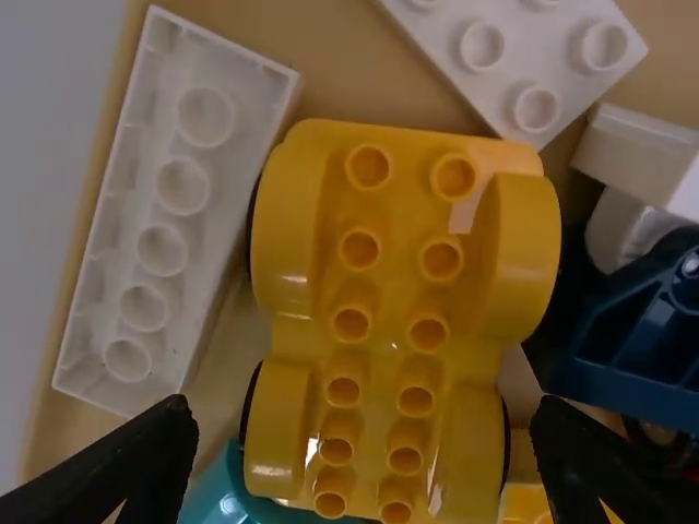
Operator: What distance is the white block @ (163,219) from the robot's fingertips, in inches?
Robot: 2.6 inches.
